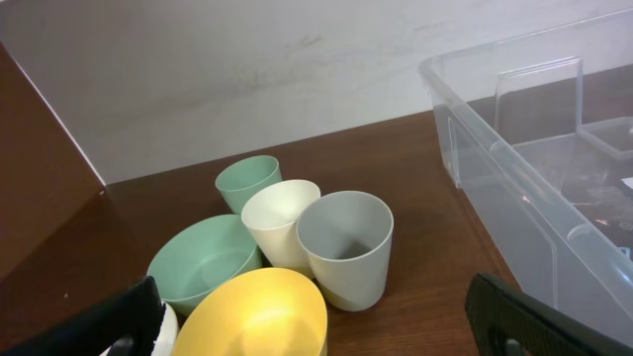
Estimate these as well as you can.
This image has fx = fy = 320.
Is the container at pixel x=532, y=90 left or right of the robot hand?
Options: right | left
right
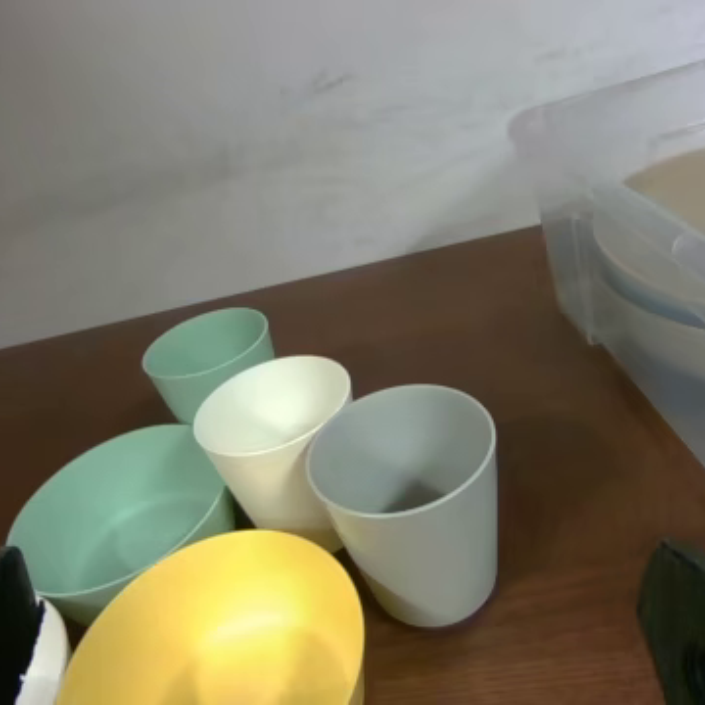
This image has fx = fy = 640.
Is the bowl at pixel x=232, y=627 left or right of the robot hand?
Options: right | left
left
